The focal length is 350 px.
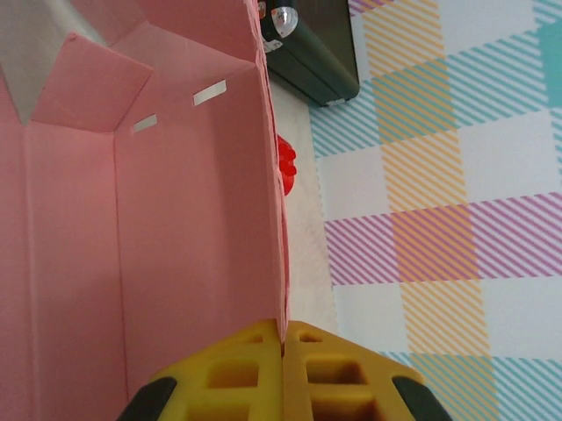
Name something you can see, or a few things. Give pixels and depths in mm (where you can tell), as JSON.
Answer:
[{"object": "paper box", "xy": [194, 246], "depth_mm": 134}, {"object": "small red plastic block", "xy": [285, 167]}, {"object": "glossy black rectangular hard case", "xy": [307, 45], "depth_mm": 292}]

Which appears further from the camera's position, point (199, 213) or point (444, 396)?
point (444, 396)

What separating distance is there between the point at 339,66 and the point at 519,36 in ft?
0.647

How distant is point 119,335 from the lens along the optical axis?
0.149 meters

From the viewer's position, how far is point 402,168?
0.418 meters

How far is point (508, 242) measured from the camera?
368 millimetres

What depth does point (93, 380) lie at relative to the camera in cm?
14.0

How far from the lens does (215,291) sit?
0.420 feet

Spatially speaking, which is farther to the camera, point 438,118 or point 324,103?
point 324,103

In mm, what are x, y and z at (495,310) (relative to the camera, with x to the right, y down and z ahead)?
(239, 108, 374)

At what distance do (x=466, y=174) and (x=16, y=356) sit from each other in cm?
41.6

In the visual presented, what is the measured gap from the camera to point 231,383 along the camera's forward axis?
0.237 ft

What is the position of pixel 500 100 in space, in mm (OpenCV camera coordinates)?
(242, -121, 371)

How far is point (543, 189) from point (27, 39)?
1.434ft

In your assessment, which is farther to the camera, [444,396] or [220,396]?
[444,396]

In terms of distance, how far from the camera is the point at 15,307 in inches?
5.10

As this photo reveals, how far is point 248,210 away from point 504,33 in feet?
1.323

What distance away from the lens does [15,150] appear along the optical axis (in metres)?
0.137
